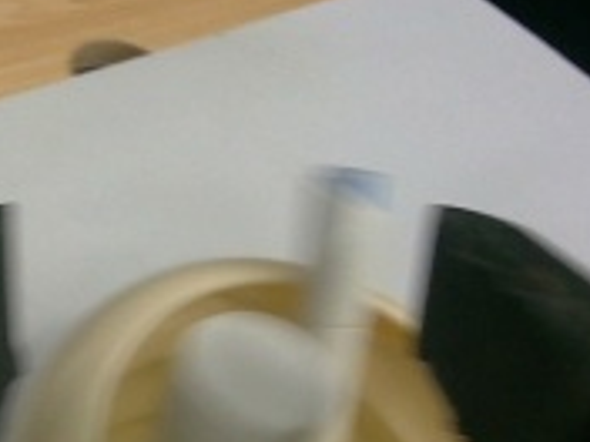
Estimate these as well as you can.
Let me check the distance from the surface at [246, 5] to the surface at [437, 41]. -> ~11.2 cm.
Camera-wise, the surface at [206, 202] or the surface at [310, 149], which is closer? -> The surface at [206, 202].
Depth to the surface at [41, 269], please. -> ~24.0 cm.
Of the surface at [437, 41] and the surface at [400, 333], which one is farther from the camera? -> The surface at [437, 41].
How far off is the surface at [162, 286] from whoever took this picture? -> ~14.1 cm.
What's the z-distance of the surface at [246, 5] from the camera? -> ~43.7 cm.
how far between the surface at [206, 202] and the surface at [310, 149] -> ~6.8 cm.
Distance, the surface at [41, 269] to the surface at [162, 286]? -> ~11.6 cm.
